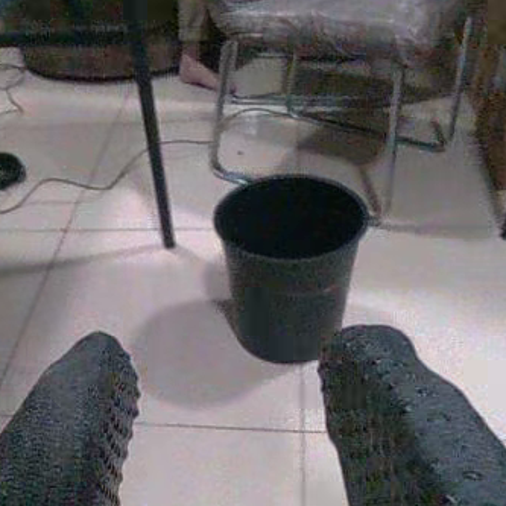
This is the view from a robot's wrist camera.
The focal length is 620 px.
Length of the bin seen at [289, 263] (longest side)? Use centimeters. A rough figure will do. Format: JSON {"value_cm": 31}
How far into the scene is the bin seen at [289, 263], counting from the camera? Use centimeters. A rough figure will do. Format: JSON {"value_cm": 87}
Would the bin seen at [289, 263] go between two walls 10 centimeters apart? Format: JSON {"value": false}
